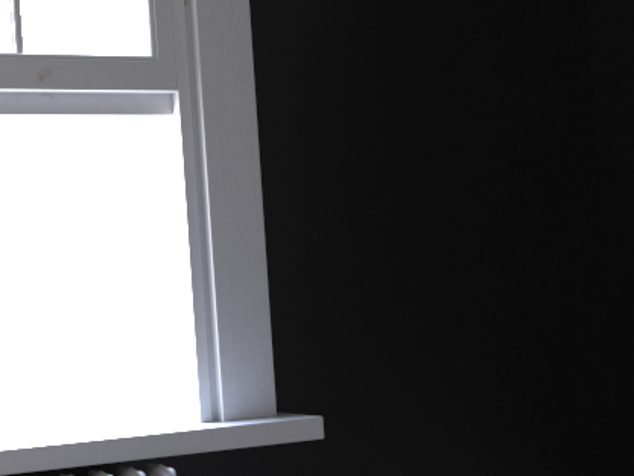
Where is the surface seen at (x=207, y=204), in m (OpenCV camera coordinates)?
(-0.33, -0.10, 4.01)

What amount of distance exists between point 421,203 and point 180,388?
3.31 ft

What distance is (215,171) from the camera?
4.02 metres

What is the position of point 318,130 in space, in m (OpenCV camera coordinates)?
(0.00, -0.34, 4.36)

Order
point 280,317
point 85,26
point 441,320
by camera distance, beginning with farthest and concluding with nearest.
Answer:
point 441,320 → point 280,317 → point 85,26

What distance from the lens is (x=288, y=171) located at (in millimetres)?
4295

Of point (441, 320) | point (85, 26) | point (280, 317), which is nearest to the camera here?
point (85, 26)

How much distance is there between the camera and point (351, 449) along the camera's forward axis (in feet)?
14.2

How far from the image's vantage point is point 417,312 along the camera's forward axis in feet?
14.7

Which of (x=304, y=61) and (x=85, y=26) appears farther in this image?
(x=304, y=61)

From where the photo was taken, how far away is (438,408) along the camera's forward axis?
177 inches

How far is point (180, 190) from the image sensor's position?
404 cm

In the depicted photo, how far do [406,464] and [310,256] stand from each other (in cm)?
76

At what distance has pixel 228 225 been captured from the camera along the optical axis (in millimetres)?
4030

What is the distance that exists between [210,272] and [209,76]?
58cm

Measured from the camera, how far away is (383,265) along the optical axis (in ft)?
14.5

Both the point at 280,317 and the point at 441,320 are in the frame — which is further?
the point at 441,320

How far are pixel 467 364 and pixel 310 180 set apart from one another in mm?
837

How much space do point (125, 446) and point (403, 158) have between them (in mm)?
1431

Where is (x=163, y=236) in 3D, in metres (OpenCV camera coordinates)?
(-0.50, 0.00, 4.42)

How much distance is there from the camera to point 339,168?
438 cm

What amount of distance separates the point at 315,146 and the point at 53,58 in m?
0.92

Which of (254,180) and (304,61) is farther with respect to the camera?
(304,61)
